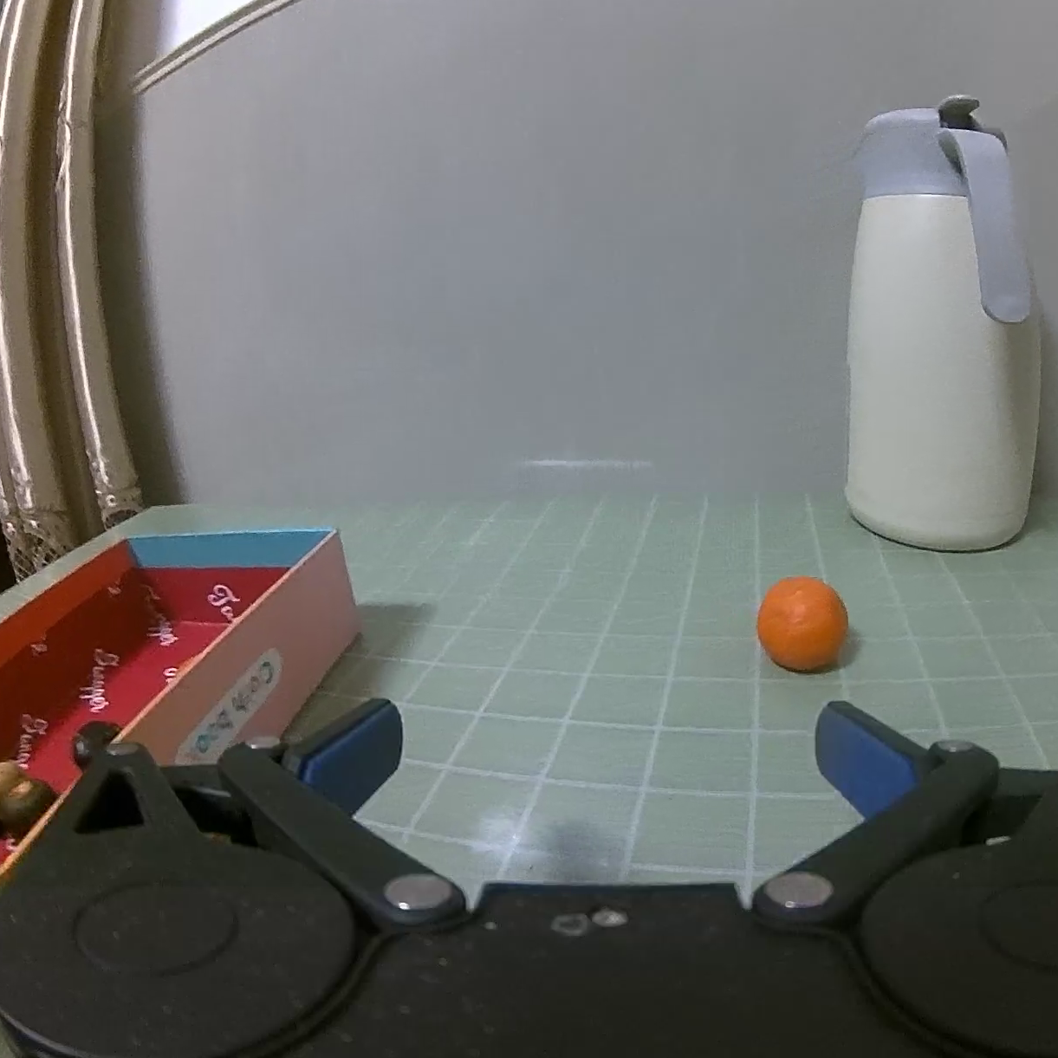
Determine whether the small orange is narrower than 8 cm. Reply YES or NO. YES
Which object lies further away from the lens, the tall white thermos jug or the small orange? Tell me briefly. Probably the tall white thermos jug.
